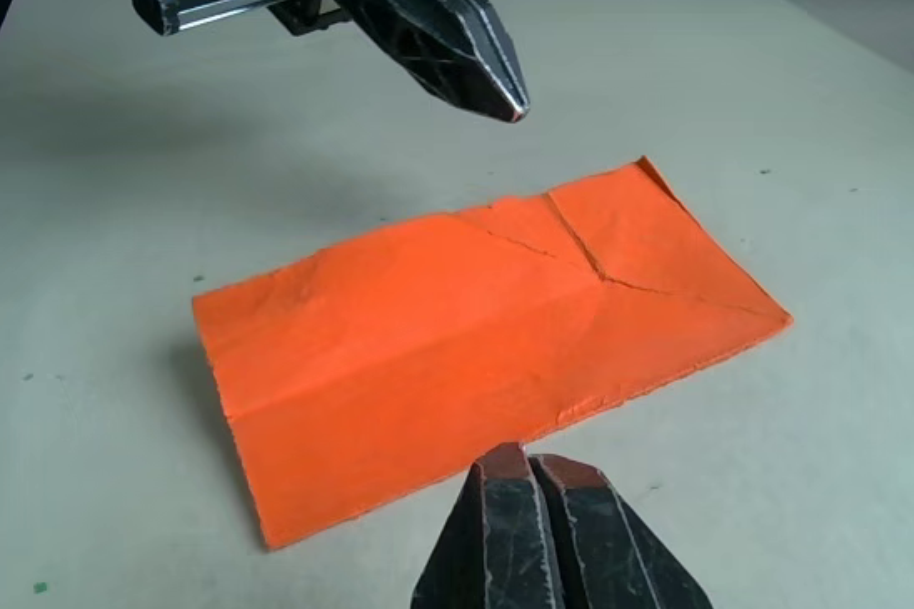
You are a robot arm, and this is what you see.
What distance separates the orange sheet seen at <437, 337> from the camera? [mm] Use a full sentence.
From the viewpoint of this photo, the orange sheet seen at <437, 337> is 172mm away.
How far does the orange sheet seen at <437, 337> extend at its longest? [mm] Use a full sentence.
The span of the orange sheet seen at <437, 337> along its longest direction is 147mm.
